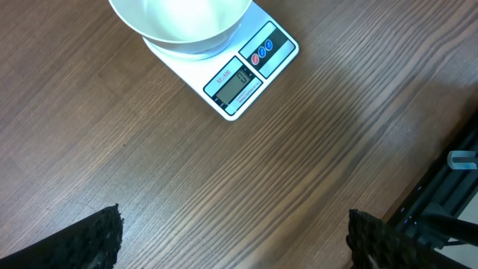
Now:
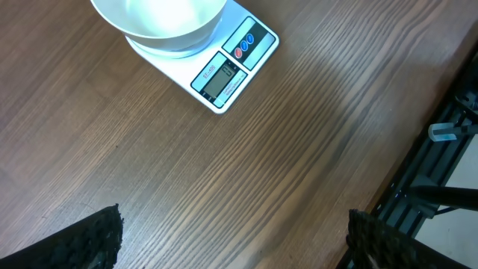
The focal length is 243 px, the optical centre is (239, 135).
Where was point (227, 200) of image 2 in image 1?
[230, 209]
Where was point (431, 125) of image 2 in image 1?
[451, 152]
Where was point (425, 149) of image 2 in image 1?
[441, 176]
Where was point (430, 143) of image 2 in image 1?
[448, 170]
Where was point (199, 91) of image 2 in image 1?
[212, 96]
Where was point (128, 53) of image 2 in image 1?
[142, 49]
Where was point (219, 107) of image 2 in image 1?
[231, 114]
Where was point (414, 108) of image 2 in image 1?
[434, 131]
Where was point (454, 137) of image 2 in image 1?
[474, 167]
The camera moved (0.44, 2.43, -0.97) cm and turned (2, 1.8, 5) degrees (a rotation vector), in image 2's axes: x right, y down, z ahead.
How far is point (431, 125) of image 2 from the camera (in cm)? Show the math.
Same point in image 1: (451, 152)
Lens distortion: small
With the camera's turn undone = (451, 152) rotated by (-2, -1.8, -5) degrees = (439, 142)
Parallax in y = 142 - 125 = 17 px
Pixels from centre = 142 - 135 = 7 px
Depth = (focal length * move down - pixels from centre * move ahead) / parallax = (243 * 2.43 - 7 * (-0.97)) / 17 = (590.49 - (-6.79)) / 17 = 597.28 / 17 = 35.1 cm
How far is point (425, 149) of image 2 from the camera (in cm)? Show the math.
Same point in image 1: (441, 176)
Lens distortion: small
With the camera's turn undone = (441, 176) rotated by (-2, -1.8, -5) degrees = (432, 166)
Parallax in y = 166 - 149 = 17 px
Pixels from centre = 166 - 135 = 31 px
Depth = (focal length * move down - pixels from centre * move ahead) / parallax = (243 * 2.43 - 31 * (-0.97)) / 17 = (590.49 - (-30.07)) / 17 = 620.56 / 17 = 36.5 cm
